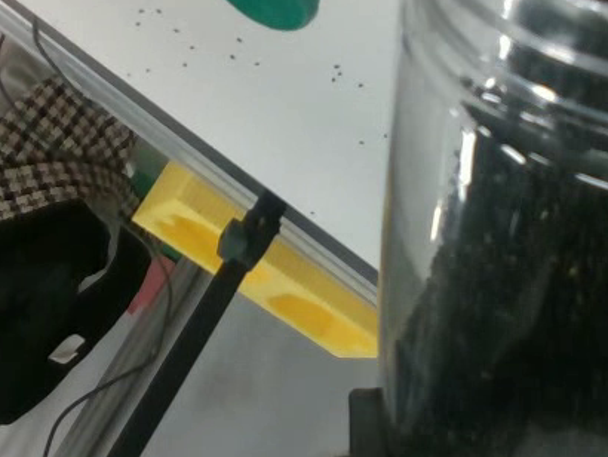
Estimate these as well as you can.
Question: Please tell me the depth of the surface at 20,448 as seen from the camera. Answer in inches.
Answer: About 106.1 in.

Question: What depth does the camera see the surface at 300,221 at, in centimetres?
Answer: Roughly 84.6 cm.

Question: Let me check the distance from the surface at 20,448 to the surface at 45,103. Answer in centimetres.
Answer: 169.3 cm or so.

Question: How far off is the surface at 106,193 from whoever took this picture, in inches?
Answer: I'd estimate 52.2 in.

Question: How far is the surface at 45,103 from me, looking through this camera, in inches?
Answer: It's about 51.0 in away.

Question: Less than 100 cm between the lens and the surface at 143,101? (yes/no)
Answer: yes

